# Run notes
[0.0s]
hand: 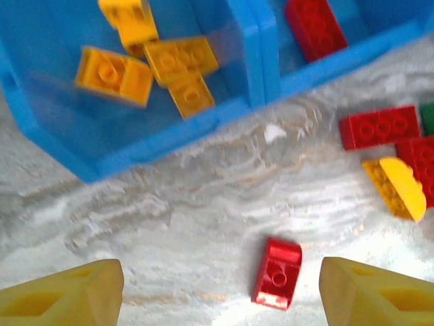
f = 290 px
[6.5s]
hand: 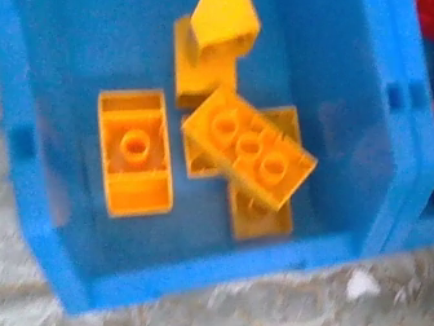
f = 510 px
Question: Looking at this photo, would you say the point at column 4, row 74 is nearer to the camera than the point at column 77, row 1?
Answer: yes

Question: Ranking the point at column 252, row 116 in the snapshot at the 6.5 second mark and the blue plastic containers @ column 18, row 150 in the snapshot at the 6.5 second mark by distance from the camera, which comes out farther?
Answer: The point at column 252, row 116 in the snapshot at the 6.5 second mark, I'd say.

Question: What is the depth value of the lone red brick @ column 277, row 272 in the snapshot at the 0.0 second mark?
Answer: Looks like 25.5 cm.

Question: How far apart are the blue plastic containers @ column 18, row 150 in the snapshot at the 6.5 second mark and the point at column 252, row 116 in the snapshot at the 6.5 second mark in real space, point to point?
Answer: About 12.1 cm.

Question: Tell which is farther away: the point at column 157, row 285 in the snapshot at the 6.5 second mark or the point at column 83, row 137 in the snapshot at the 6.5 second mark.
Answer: The point at column 83, row 137 in the snapshot at the 6.5 second mark is more distant.

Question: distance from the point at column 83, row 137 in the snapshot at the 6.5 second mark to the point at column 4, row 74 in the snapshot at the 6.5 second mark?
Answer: Straight line: 10.6 cm.

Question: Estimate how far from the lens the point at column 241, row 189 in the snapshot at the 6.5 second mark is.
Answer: Roughly 26.8 cm.

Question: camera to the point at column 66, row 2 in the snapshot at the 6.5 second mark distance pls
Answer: I'd estimate 30.6 cm.

